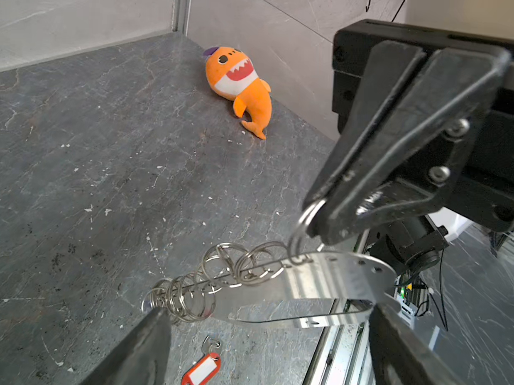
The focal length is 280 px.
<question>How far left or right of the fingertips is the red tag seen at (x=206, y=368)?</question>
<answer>7.4 centimetres left</answer>
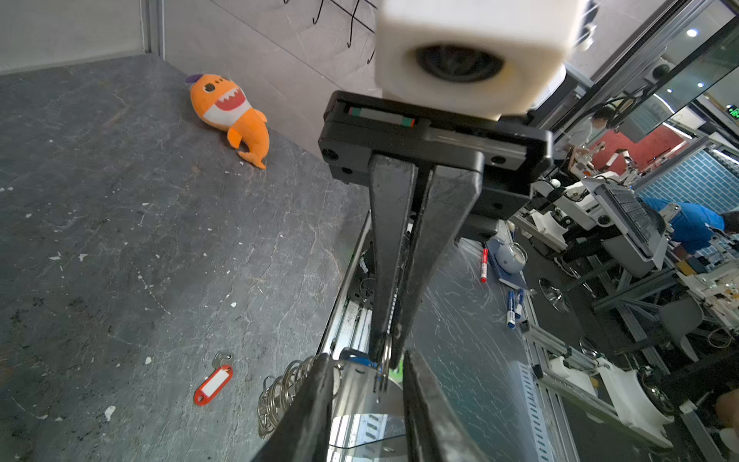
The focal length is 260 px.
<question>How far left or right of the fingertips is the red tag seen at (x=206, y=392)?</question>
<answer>20.4 centimetres left</answer>
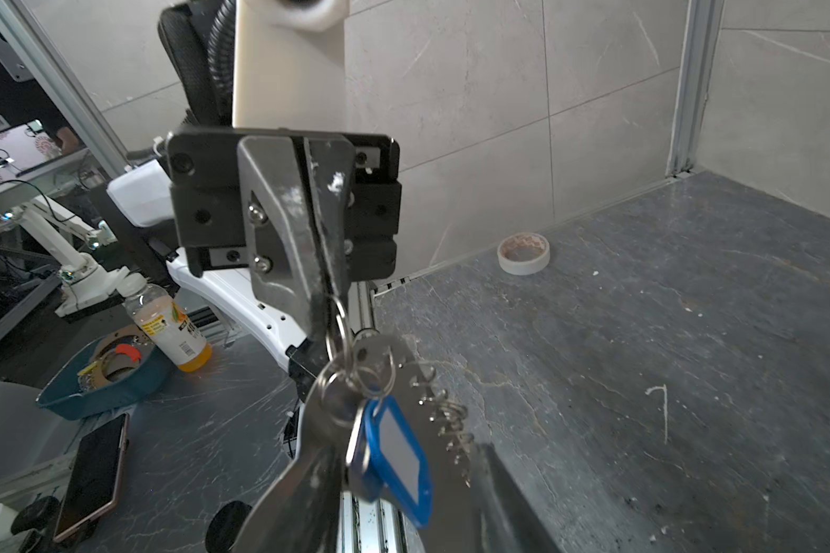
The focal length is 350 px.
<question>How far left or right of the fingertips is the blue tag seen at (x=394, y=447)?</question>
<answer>0.2 centimetres left</answer>
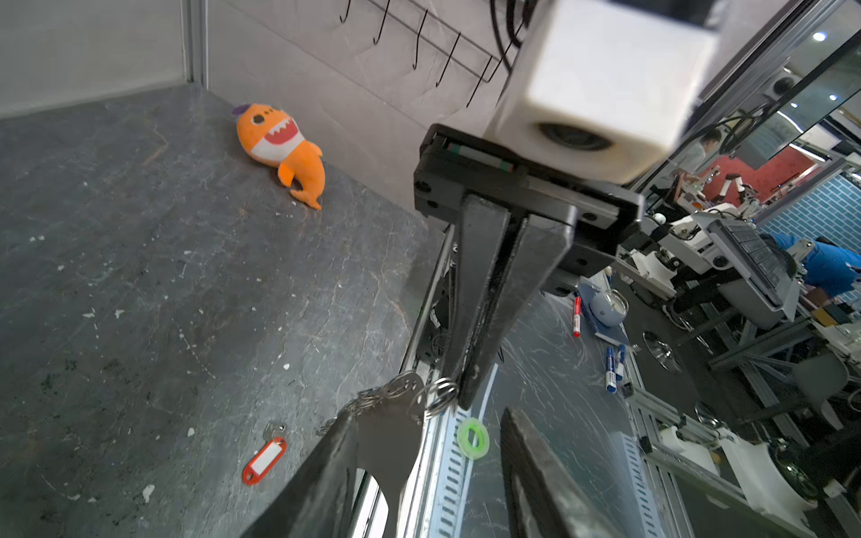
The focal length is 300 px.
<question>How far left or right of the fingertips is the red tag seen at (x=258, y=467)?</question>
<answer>18.6 centimetres left</answer>
